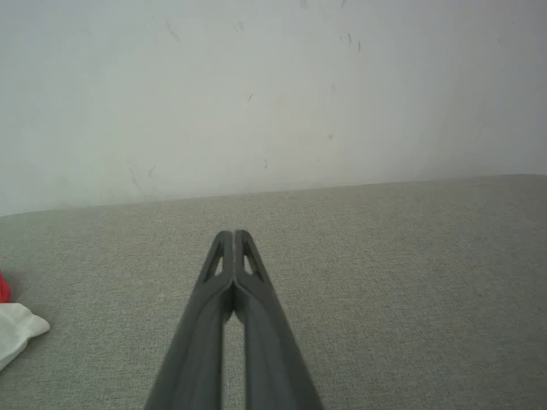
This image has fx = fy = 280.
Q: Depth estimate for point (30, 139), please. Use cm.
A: 44.8 centimetres.
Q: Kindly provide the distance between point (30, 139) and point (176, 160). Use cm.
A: 26.1 centimetres.
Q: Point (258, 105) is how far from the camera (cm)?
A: 49.4 centimetres.
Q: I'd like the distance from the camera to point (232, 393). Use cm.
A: 19.5 centimetres.
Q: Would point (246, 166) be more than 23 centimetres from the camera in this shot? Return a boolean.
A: True
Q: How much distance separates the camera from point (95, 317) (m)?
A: 0.237 metres.
